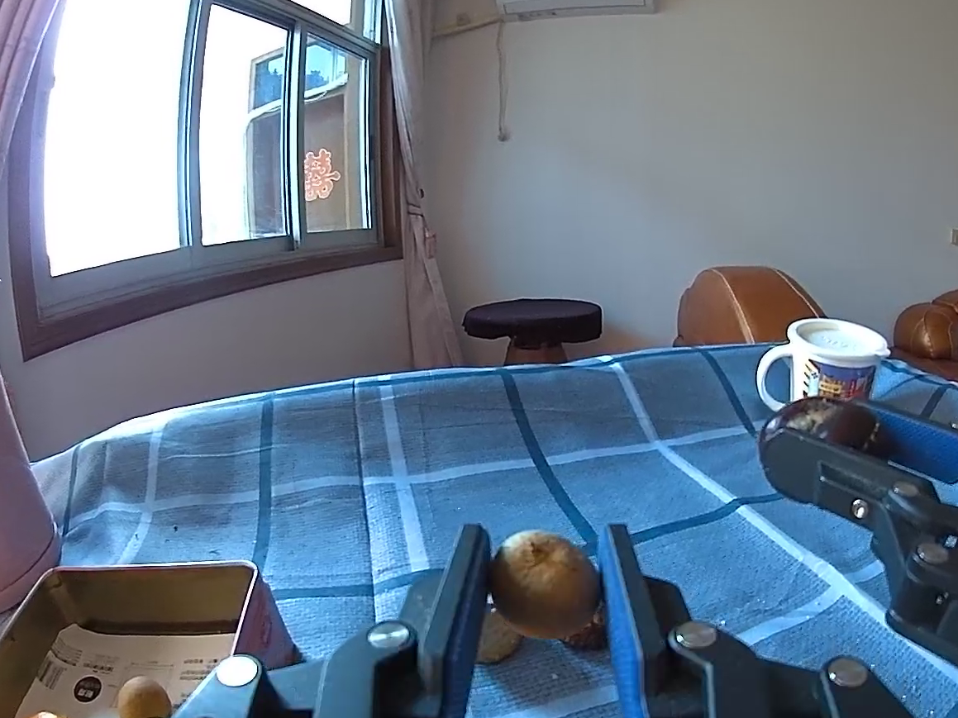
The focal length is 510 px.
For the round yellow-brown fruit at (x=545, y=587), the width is 26 mm.
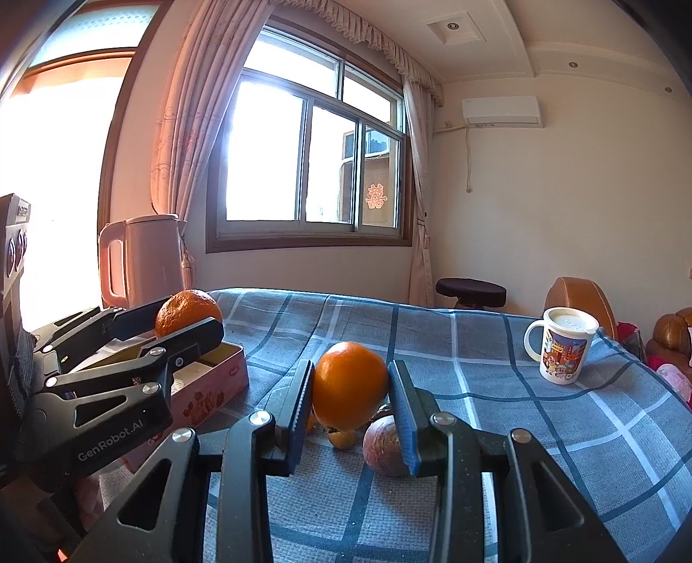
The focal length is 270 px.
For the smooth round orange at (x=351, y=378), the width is 31 mm.
